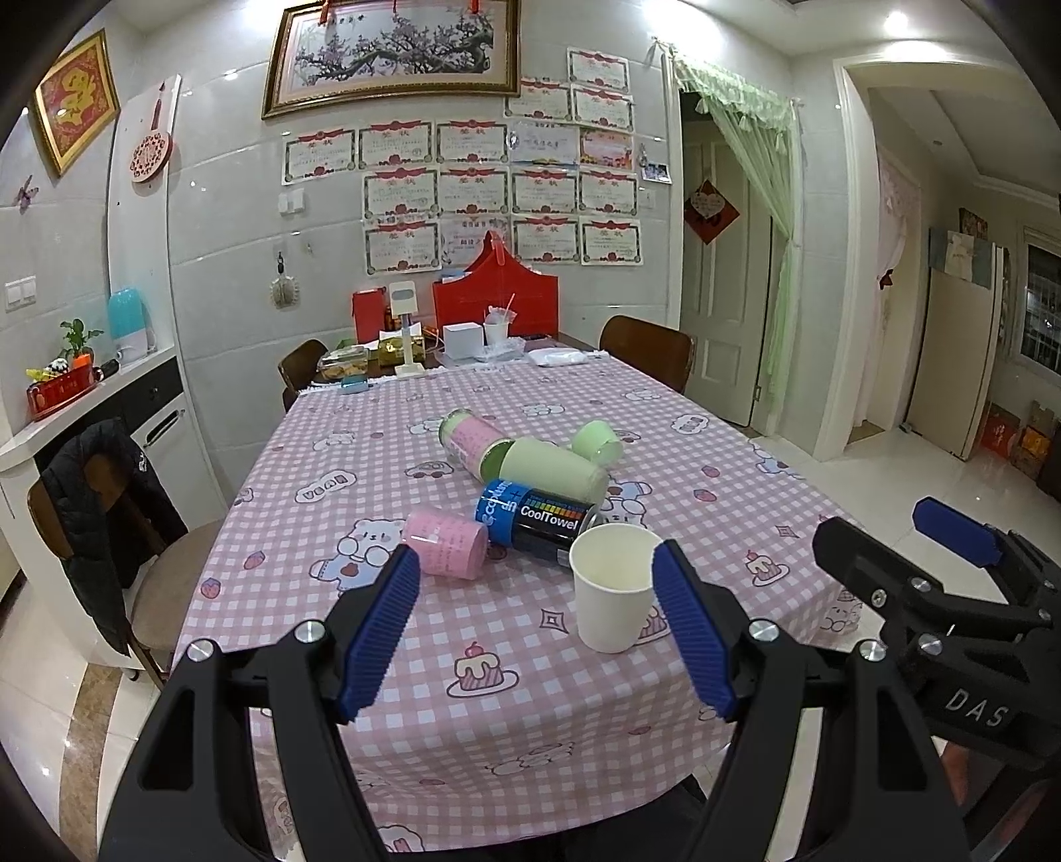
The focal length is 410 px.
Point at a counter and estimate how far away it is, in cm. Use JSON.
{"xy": [530, 730], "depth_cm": 24.5}
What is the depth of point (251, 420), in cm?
133.8
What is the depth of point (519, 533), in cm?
37.4
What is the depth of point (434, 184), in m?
1.215
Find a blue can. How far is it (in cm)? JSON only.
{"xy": [535, 520], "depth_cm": 36.8}
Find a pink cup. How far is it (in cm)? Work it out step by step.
Position in the image: (446, 544)
Endpoints: (402, 534), (486, 555)
Size in pixels = √((486 − 402)² + (555 − 534)²) = 87 px
True size ≈ 8.0 cm
Depth = focal length × true size / size in pixels = 410 × 8.0 / 87 = 37.7 cm
